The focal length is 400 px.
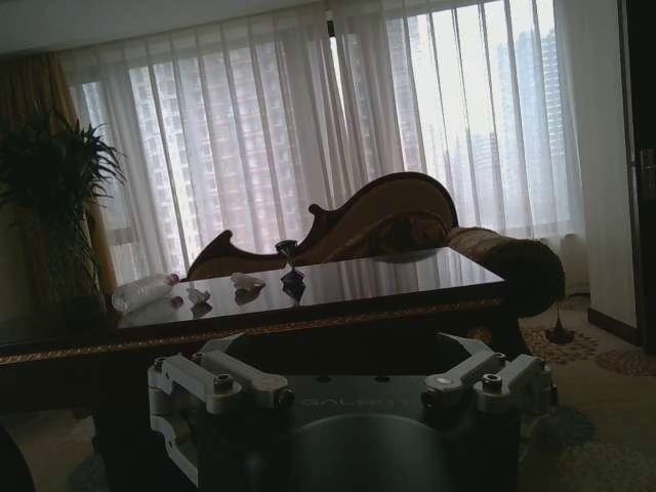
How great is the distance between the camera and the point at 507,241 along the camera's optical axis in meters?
1.484

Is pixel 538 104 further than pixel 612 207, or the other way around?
pixel 538 104

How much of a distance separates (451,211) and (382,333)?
69.09 inches

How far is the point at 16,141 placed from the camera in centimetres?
214.2

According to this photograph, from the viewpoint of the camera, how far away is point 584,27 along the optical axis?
2.125 meters

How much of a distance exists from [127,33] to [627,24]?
290.9 centimetres

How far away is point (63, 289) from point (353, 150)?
2108 mm

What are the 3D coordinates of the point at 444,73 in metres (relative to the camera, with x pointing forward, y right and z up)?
(2.833, 0.854, 1.240)

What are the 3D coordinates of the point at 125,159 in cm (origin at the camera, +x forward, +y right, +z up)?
(304.0, -151.7, 67.5)

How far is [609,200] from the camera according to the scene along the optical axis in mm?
2139

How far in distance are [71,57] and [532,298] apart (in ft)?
11.339

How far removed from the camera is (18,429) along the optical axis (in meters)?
2.198

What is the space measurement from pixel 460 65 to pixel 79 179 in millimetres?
2596

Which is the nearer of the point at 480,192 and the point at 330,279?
the point at 330,279

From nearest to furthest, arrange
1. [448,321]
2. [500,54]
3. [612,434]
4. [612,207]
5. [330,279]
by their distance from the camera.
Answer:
1. [448,321]
2. [330,279]
3. [612,434]
4. [612,207]
5. [500,54]

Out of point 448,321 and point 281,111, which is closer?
point 448,321

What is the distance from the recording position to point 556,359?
205.1 cm

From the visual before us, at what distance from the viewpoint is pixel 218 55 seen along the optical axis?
289.2 cm

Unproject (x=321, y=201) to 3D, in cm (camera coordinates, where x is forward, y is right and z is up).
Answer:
(297.8, -2.0, 34.3)

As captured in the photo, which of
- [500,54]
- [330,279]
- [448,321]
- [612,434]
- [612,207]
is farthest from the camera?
[500,54]

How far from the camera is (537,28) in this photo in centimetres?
275.2

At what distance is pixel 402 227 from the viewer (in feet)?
6.856

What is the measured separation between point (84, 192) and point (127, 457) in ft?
5.774
